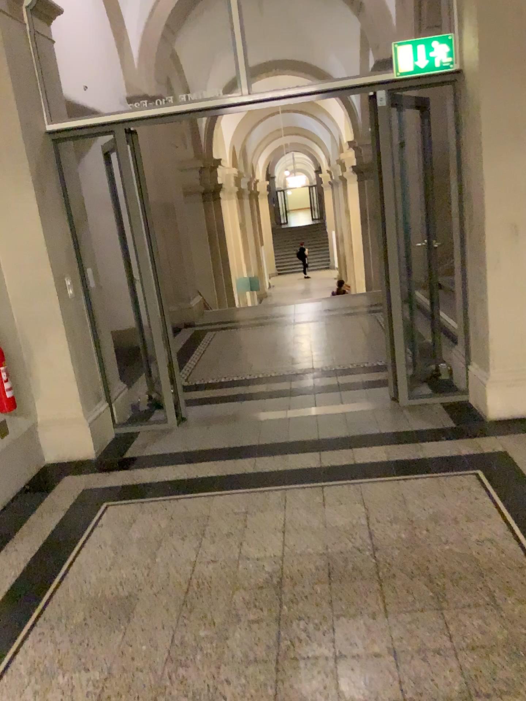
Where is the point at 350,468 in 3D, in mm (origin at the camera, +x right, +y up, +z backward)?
(513, -725, -3363)

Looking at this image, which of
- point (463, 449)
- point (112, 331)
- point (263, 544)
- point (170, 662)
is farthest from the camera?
point (112, 331)

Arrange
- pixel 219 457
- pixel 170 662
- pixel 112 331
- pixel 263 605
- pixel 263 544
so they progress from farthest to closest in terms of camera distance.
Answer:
pixel 112 331, pixel 219 457, pixel 263 544, pixel 263 605, pixel 170 662

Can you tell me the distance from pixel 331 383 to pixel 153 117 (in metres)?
2.46

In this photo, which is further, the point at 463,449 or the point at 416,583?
the point at 463,449

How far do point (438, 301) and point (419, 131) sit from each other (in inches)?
51.5

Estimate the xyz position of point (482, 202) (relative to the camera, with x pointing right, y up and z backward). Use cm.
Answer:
(131, 83, -346)

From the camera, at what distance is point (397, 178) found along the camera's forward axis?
413 centimetres

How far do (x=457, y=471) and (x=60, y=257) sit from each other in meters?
2.78

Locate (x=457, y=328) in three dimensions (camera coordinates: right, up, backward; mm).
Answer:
(1533, 111, -4562)

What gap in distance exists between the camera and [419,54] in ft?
11.6

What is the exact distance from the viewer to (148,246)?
4074 mm

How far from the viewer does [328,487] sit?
3.17 m

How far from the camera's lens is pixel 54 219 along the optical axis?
12.4ft

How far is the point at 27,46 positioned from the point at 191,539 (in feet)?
10.2

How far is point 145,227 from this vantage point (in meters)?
4.05

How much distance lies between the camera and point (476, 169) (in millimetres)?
3461

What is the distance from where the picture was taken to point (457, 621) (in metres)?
2.08

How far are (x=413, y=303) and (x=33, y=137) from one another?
286 cm

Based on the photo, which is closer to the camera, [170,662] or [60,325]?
[170,662]

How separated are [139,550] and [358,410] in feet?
6.48

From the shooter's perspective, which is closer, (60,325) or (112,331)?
(60,325)

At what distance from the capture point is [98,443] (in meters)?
4.16
